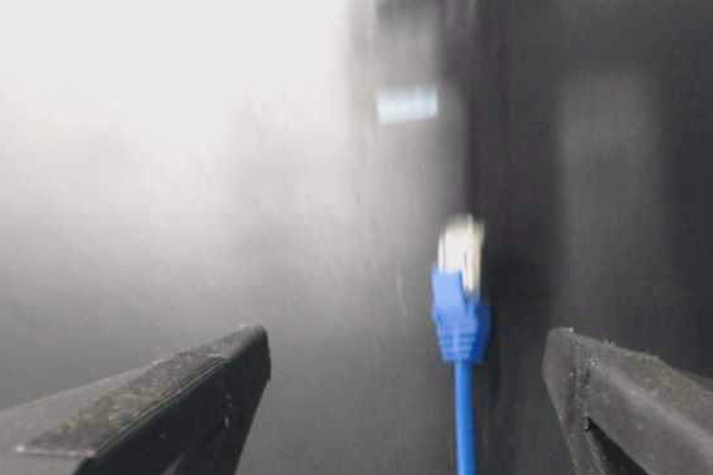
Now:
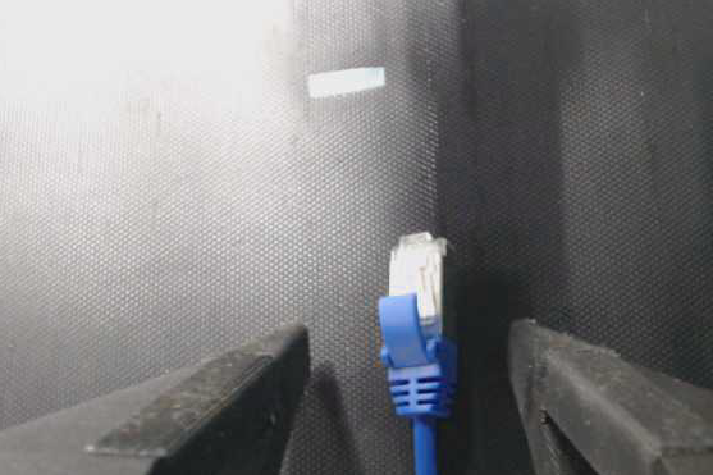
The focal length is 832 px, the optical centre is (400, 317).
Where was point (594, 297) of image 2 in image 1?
[598, 278]
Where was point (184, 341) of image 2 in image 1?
[276, 308]
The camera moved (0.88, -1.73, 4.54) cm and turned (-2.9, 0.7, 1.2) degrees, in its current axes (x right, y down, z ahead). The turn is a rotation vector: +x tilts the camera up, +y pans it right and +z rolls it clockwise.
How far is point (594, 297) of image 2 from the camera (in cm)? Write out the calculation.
Same point in image 1: (598, 278)
Lens distortion: small
Corrected for the turn = (598, 278) rotated by (2.9, -0.7, -1.2) degrees = (587, 232)
Shift in y = 232 - 297 = -65 px
Pixels from centre = 232 - 317 = -85 px
Depth = (focal length * move down - pixels from centre * move ahead) / shift = (832 * (-1.73) - (-85) * 4.54) / (-65) = (-1439.36 - (-385.9)) / (-65) = -1053.46 / (-65) = 16.2 cm
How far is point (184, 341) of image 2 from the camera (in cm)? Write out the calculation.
Same point in image 1: (276, 308)
Lens distortion: small
Corrected for the turn = (276, 308) rotated by (2.9, -0.7, -1.2) degrees = (265, 268)
Shift in x = 265 - 184 = 81 px
Pixels from centre = 265 - 400 = -135 px
Depth = (focal length * move right - pixels from centre * move ahead) / shift = (832 * 0.88 - (-135) * 4.54) / 81 = (732.16 - (-612.9)) / 81 = 1345.06 / 81 = 16.6 cm
